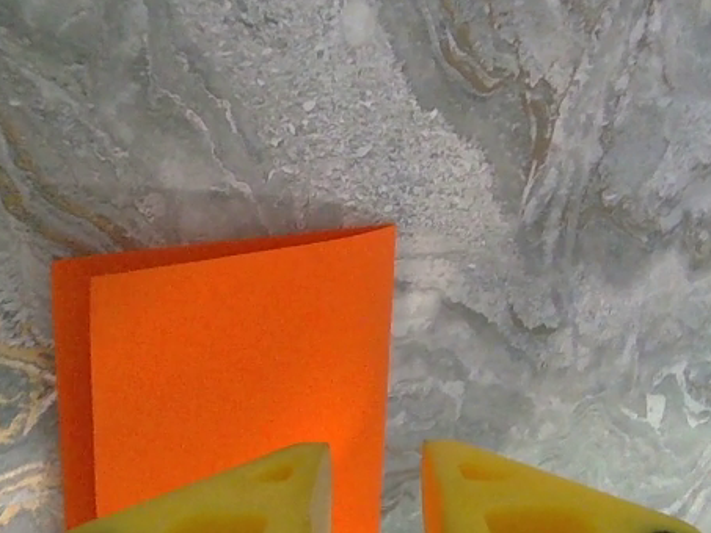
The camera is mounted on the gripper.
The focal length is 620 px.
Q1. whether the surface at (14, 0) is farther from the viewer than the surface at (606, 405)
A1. No.

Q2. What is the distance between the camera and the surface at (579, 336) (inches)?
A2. About 11.1in.

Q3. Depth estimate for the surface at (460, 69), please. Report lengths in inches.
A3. About 7.6in.

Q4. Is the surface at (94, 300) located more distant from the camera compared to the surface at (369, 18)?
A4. No.

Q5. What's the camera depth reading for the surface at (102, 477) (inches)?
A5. About 5.5in.

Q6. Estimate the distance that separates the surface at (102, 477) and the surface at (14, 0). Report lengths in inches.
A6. About 4.0in.

